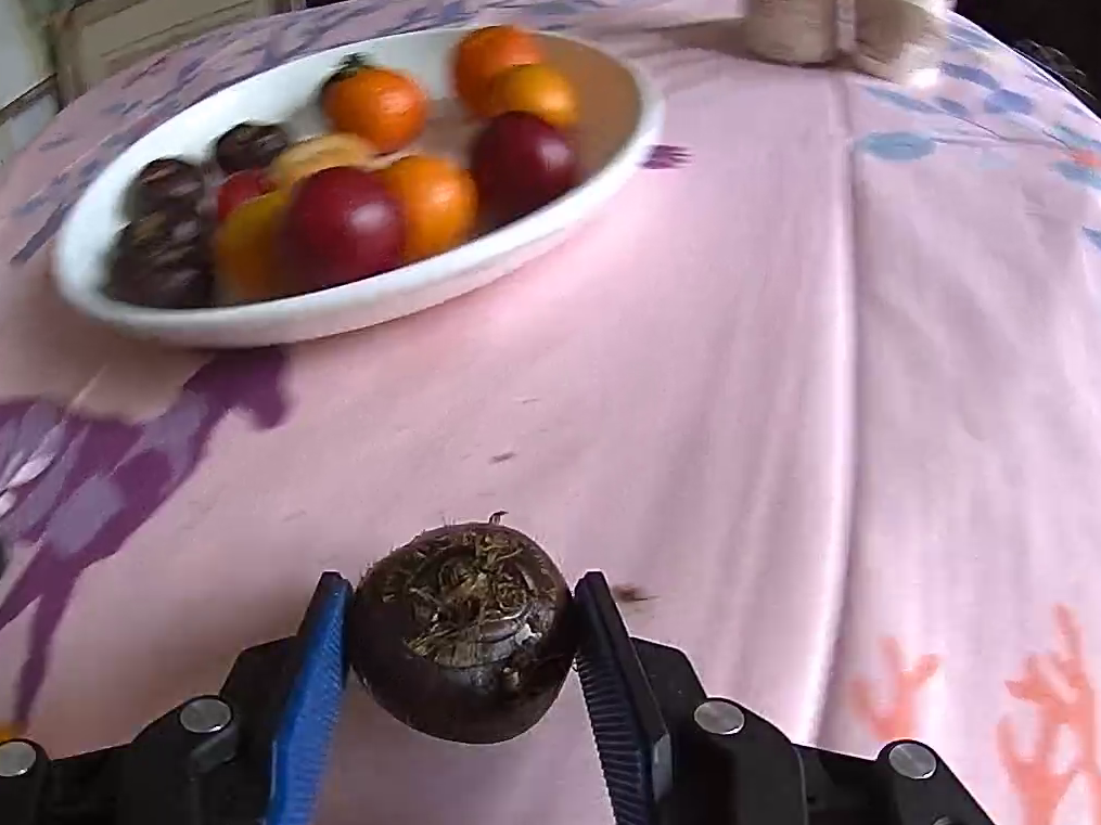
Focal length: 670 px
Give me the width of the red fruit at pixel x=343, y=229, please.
approximately 0.033 m
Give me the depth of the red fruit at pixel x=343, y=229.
approximately 0.167 m
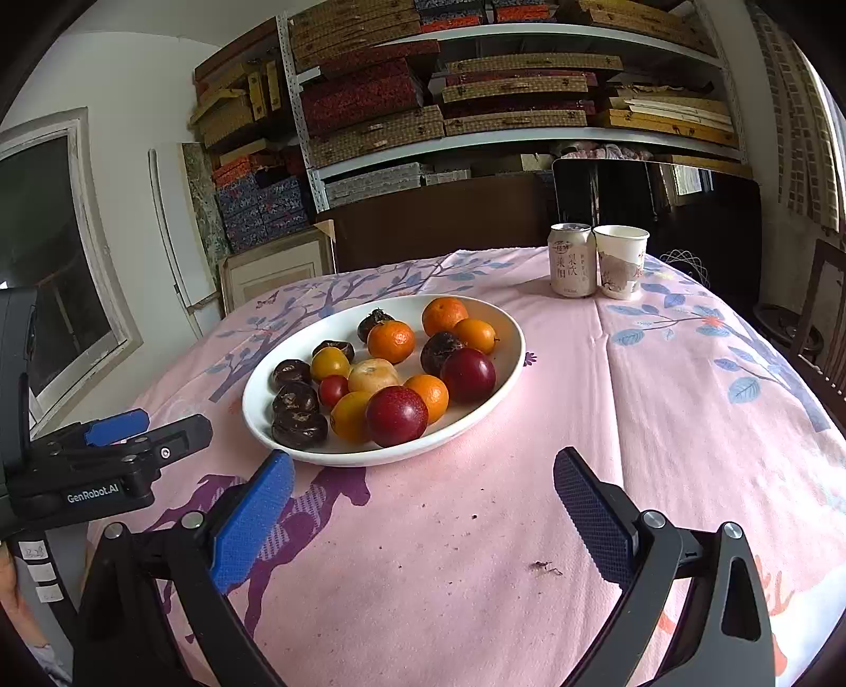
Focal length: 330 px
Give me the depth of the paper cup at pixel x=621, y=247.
approximately 0.310 m
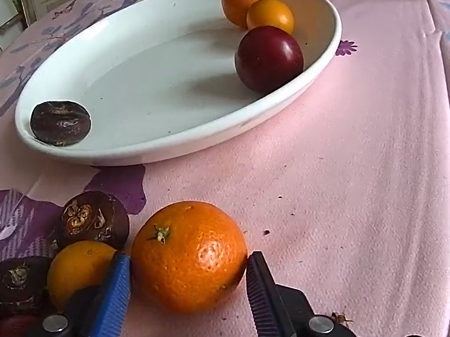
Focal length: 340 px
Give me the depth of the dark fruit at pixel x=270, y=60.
approximately 0.173 m
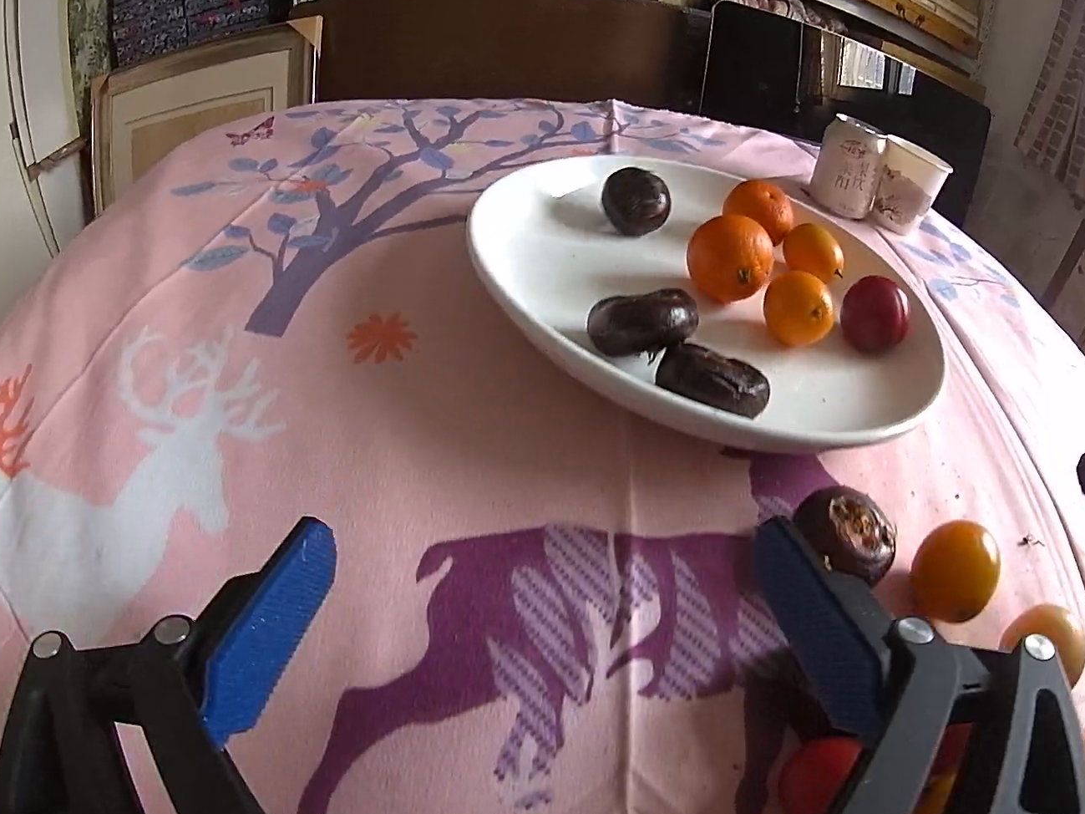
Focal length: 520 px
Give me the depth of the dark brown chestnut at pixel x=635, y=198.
approximately 0.285 m
